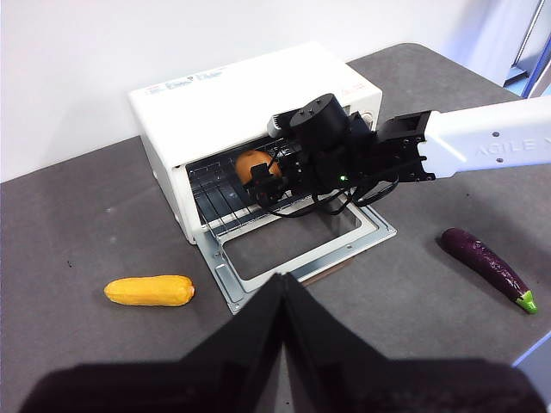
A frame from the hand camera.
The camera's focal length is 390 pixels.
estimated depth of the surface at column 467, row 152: 15.8 inches
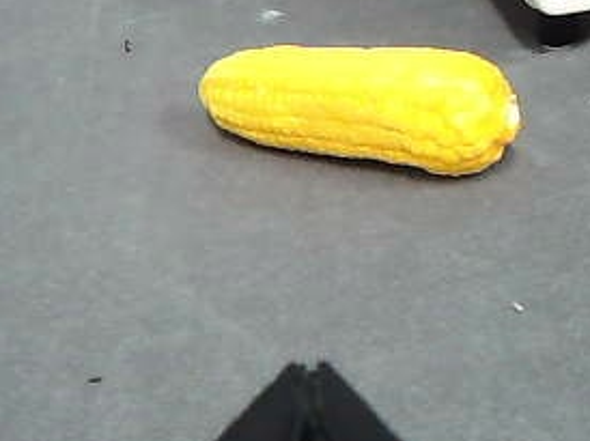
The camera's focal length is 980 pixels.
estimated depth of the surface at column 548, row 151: 14.5 inches
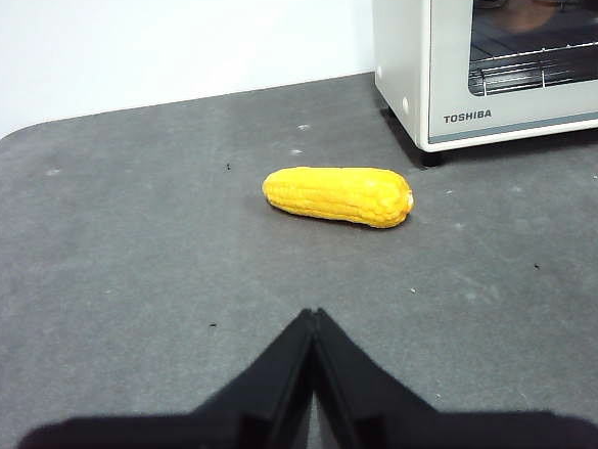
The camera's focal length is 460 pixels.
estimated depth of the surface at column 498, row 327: 10.4 inches
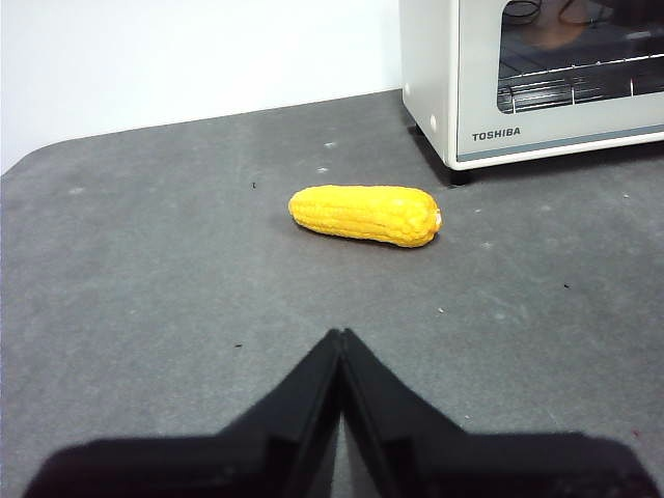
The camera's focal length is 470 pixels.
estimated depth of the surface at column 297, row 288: 13.4 inches
